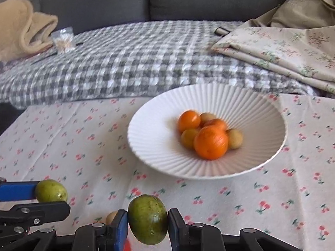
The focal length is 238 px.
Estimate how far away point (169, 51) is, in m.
0.487
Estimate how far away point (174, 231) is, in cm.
10.6
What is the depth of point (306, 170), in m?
0.256
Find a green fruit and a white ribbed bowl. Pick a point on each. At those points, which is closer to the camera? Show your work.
Green fruit: at (148, 219), depth ≈ 12.9 cm
White ribbed bowl: at (161, 142), depth ≈ 32.4 cm
Depths: 12.9 < 32.4
Closer to the camera: green fruit
